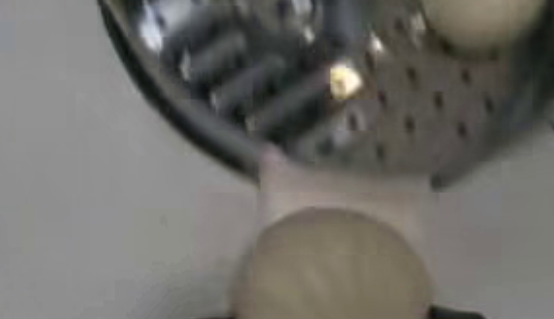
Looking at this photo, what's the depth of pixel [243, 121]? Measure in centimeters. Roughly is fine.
37 cm, roughly.

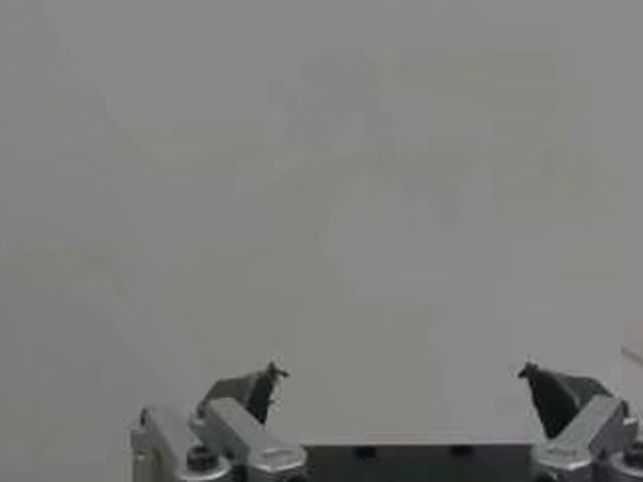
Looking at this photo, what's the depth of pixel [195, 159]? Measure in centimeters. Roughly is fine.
64 cm, roughly.

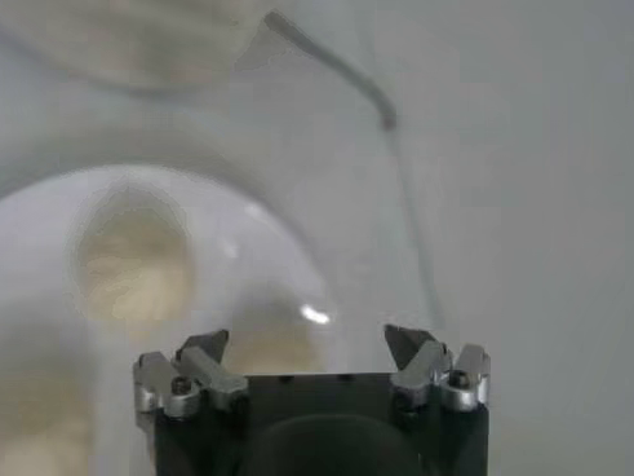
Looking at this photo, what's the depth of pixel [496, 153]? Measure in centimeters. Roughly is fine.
56 cm, roughly.

